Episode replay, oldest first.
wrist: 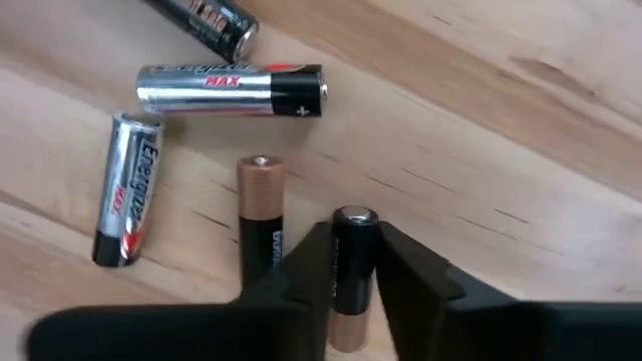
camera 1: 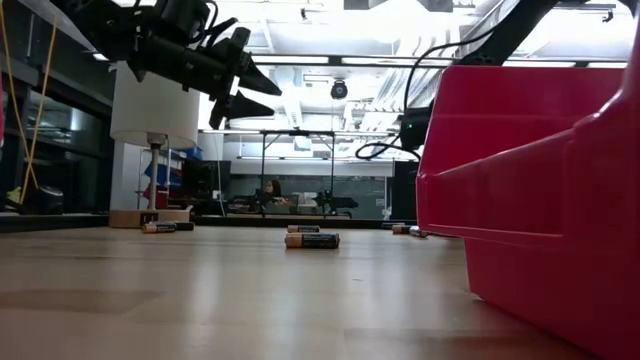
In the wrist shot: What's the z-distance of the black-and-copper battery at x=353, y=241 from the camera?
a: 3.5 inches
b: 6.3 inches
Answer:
a
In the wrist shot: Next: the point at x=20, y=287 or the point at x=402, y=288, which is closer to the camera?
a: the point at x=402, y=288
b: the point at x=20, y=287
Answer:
a
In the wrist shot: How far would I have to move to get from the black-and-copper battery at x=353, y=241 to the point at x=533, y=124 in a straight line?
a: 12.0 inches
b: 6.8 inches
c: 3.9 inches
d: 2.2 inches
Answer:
d
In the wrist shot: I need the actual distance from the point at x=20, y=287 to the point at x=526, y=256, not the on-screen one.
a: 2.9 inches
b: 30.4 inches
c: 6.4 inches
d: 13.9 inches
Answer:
c
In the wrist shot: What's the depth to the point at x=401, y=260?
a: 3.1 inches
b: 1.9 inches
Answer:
a
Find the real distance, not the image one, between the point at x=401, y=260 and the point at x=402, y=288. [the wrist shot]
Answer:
0.3 inches
